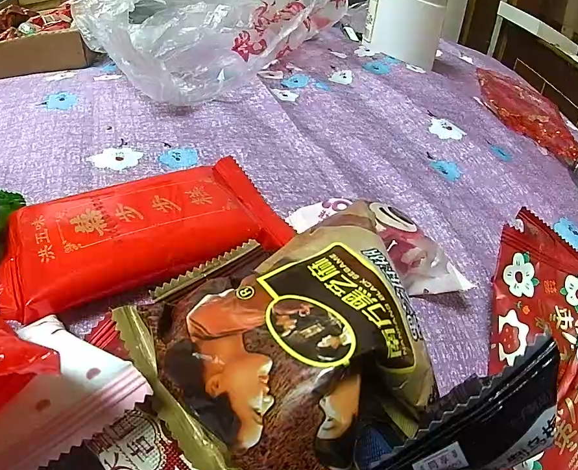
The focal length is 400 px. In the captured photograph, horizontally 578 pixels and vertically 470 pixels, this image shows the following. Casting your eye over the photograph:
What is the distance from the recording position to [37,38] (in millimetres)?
258

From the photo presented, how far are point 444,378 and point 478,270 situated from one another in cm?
6.8

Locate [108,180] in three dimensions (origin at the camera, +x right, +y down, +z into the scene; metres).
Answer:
(-0.084, -0.028, 0.177)

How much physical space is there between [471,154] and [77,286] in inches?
9.63

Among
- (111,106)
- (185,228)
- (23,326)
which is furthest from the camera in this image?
(111,106)

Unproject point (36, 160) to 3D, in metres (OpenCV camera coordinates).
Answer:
(-0.131, -0.046, 0.183)

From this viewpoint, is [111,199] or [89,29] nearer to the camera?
[111,199]

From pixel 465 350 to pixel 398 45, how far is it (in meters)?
0.348

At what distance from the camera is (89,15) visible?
0.765 ft

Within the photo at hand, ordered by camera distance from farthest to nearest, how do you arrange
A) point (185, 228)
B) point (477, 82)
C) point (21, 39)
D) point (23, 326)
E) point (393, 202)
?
1. point (477, 82)
2. point (21, 39)
3. point (393, 202)
4. point (185, 228)
5. point (23, 326)

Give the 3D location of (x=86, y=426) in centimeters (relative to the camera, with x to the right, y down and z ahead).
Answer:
(-4.3, 4.1, 7.1)

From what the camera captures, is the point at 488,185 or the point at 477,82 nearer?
the point at 488,185

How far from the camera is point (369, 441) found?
90 mm

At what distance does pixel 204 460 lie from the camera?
80 millimetres

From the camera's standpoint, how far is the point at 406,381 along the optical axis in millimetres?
90

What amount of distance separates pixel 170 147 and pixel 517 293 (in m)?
0.183

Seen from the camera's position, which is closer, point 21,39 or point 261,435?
point 261,435

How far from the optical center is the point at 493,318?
0.510 ft

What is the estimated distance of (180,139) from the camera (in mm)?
212

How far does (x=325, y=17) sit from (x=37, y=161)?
0.266m

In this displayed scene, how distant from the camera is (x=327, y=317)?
89mm

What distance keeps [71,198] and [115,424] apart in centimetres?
9.7

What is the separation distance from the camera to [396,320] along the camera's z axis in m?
0.090
